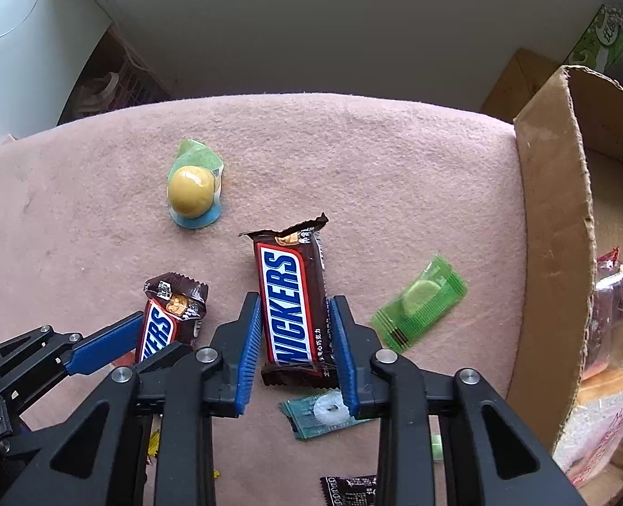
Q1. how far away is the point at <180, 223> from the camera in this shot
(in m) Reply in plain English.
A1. Maybe 0.15 m.

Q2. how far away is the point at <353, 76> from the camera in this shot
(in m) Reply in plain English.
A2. Maybe 0.65 m.

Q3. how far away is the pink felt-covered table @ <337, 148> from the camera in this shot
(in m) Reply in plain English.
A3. Maybe 0.14 m.

